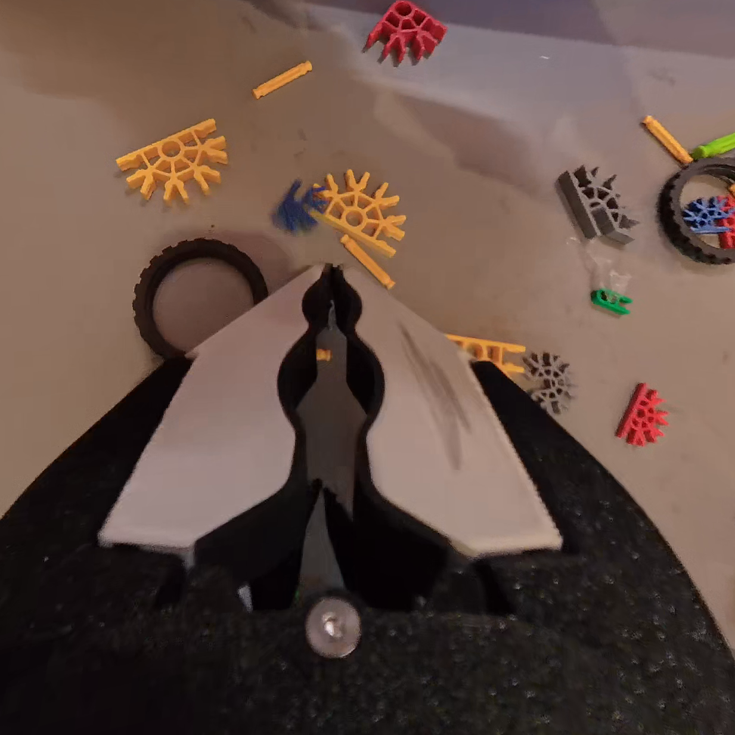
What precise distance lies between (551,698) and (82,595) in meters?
0.05

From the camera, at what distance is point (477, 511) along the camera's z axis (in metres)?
0.07

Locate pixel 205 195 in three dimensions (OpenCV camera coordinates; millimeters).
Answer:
(-60, -64, 166)

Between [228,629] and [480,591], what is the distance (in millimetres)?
30

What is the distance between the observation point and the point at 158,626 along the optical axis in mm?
53

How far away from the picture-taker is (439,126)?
0.19m

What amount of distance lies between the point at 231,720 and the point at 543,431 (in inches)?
2.38

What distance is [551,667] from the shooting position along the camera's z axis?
2.10 inches

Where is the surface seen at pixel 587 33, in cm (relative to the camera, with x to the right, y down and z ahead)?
(9.5, -14.7, 20.2)

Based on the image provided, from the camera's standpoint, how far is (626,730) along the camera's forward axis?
0.05 metres

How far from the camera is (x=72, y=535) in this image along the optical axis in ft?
0.21

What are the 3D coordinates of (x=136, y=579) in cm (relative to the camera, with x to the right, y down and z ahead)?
(-2.9, 2.6, 6.1)

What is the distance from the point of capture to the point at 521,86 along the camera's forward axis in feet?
0.64

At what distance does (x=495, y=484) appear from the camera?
0.247ft

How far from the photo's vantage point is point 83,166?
15.8 centimetres
